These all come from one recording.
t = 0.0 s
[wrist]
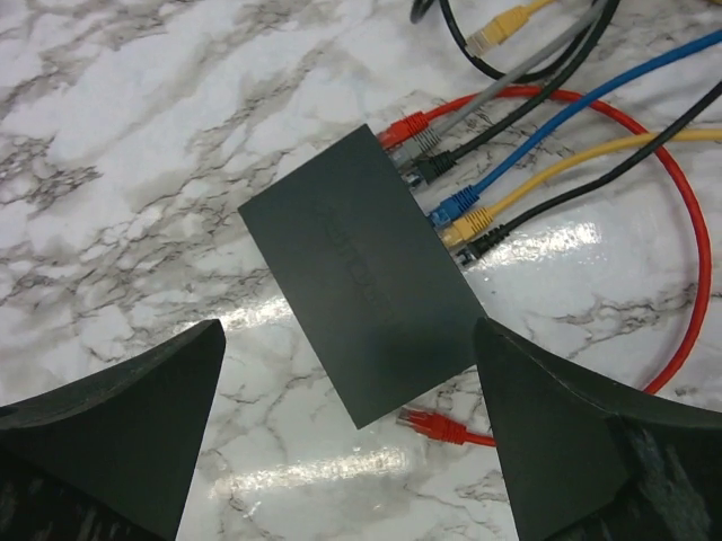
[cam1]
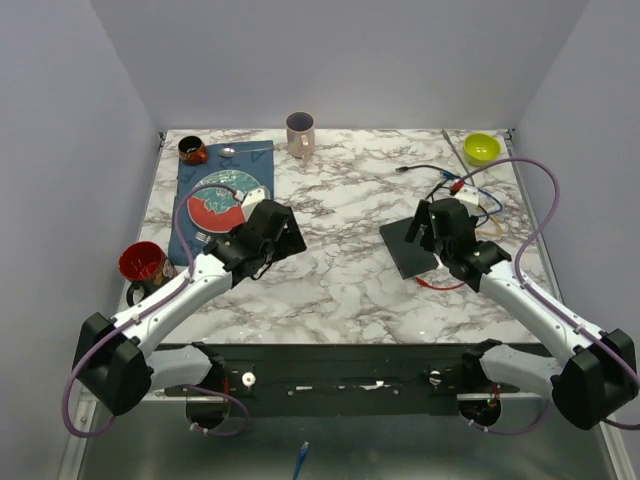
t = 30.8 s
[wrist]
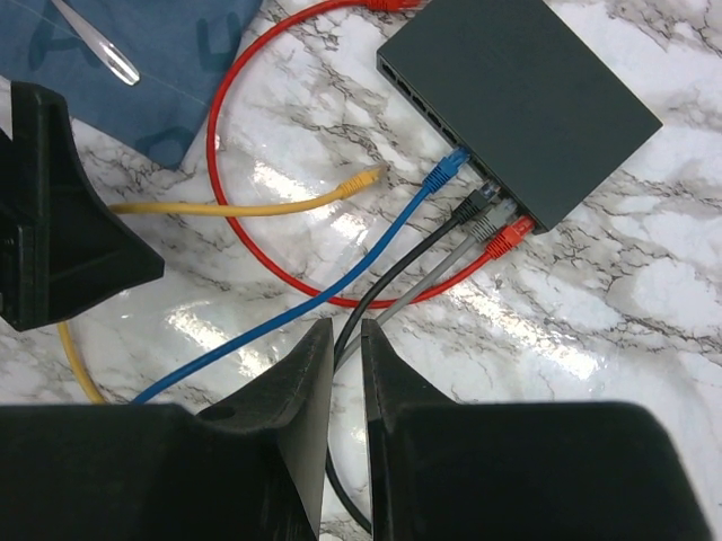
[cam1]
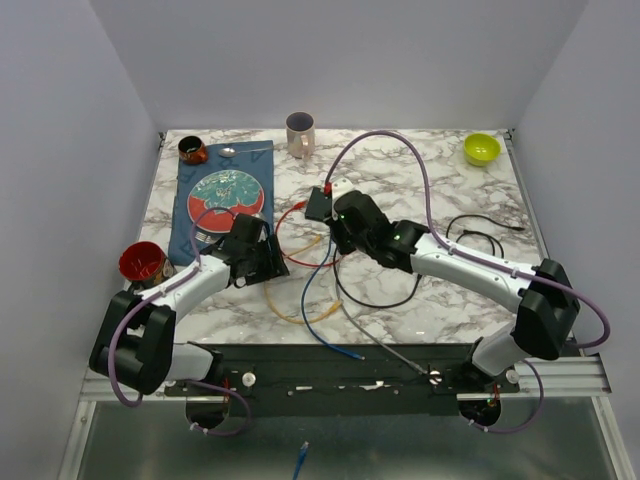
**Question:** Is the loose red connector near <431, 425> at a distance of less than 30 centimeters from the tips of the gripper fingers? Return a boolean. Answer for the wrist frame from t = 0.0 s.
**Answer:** true

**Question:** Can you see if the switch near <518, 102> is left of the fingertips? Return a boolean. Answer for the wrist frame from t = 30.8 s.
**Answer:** false

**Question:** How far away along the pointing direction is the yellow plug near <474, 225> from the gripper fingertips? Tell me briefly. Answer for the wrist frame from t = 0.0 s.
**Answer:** Approx. 11.2 centimeters.

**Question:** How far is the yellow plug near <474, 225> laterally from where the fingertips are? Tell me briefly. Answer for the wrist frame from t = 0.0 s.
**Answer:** 7.3 centimeters right.

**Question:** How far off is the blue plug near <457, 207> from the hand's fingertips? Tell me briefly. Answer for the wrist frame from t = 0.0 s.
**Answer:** I estimate 14.5 centimeters.

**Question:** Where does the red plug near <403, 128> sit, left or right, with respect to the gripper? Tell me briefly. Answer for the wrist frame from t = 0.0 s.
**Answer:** Right, no doubt.

